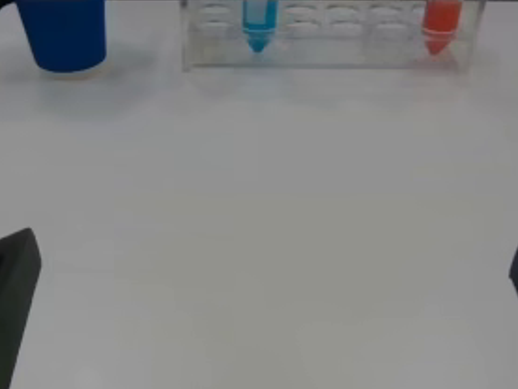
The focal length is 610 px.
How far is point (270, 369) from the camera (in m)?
0.280
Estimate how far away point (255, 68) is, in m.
0.508
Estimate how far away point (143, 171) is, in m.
0.398
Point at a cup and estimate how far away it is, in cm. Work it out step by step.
Position in the image: (57, 23)
Edge pixels: (16, 8), (102, 6)
Apparent size = sqrt((102 - 16)^2 + (8 - 6)^2) = 86 px
Physical size ≈ 6.4 cm
Depth = focal length * physical size / apparent size = 610 * 6.4 / 86 = 45.4 cm
